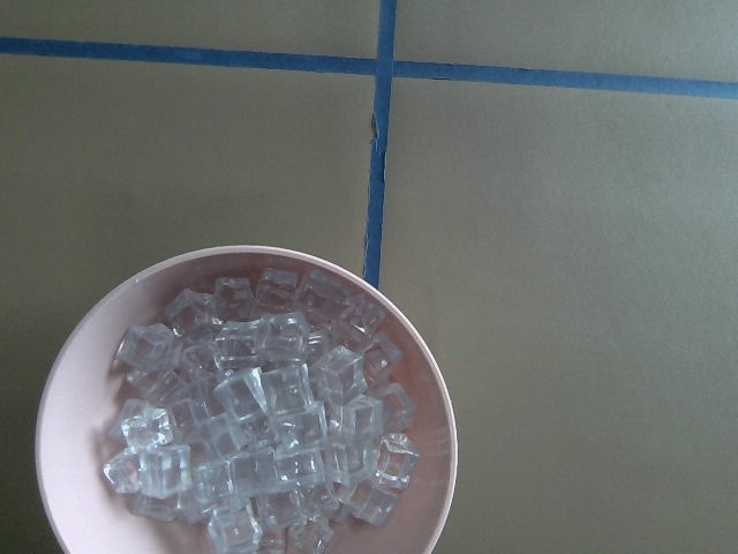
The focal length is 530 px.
lens-to-spot at pixel (197, 245) distance: 34.7 cm
camera depth of the pinkish bowl located at (444, 404): 25.7 cm
